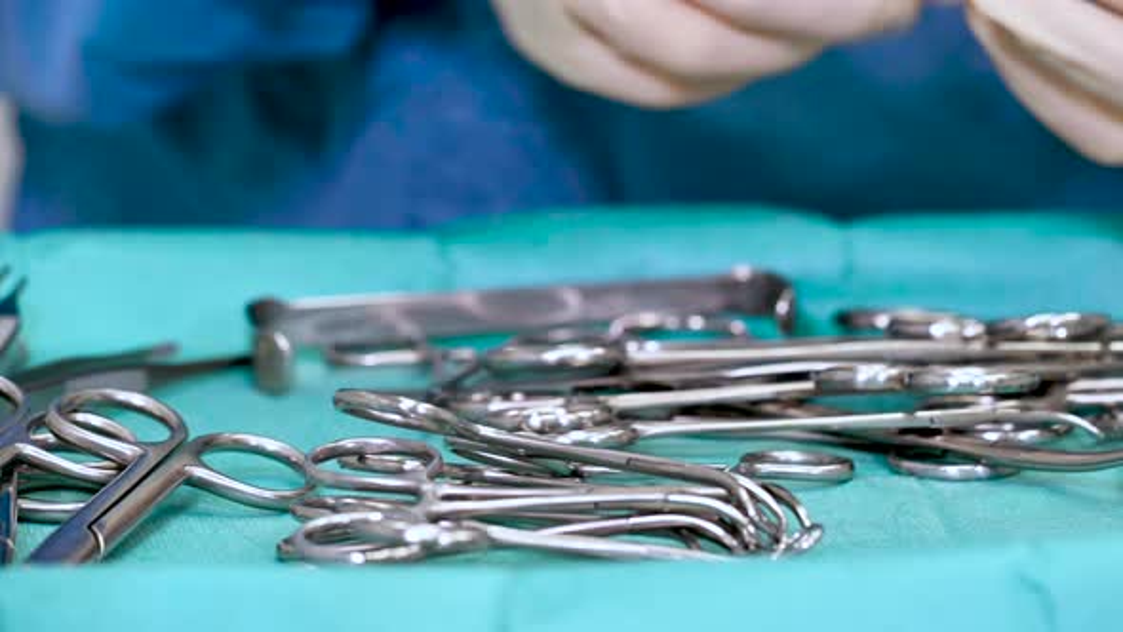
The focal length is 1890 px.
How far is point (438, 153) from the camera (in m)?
0.823
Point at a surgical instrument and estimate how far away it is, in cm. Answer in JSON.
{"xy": [495, 313], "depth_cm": 69.0}
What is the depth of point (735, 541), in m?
0.492
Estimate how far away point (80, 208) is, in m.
0.885
